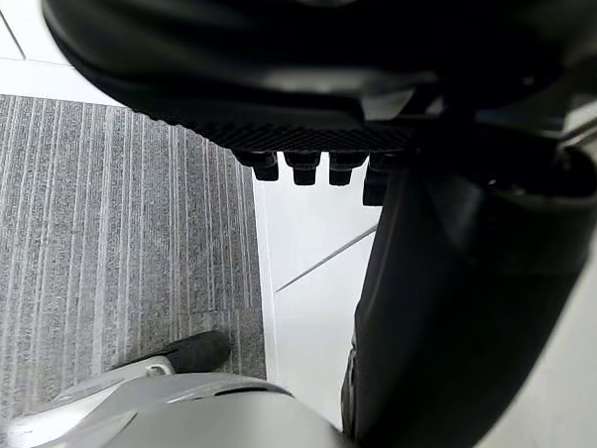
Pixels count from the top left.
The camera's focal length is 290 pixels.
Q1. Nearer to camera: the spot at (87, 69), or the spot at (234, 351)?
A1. spot at (87, 69)

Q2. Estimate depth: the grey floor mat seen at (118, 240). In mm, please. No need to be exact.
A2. 553

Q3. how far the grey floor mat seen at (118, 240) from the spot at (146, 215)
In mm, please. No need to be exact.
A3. 64

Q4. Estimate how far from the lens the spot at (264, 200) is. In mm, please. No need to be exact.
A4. 571

